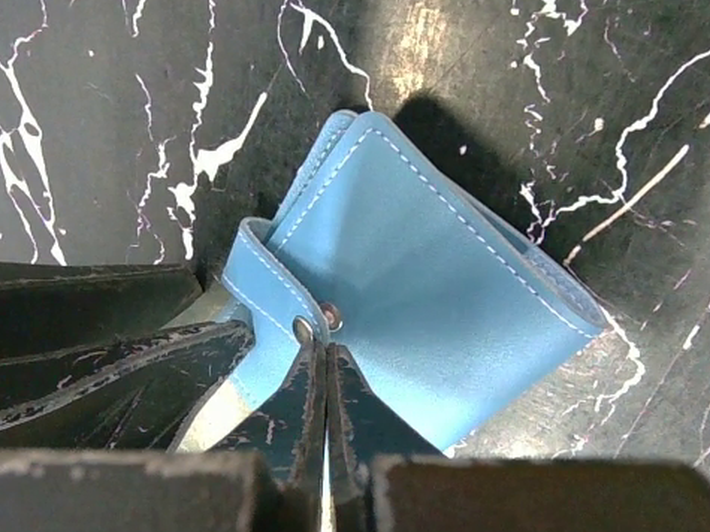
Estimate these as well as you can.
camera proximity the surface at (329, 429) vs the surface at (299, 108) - The surface at (329, 429)
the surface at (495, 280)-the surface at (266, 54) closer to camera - The surface at (495, 280)
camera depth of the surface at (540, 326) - 5 inches
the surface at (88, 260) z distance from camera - 8 inches
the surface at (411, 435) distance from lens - 3 inches
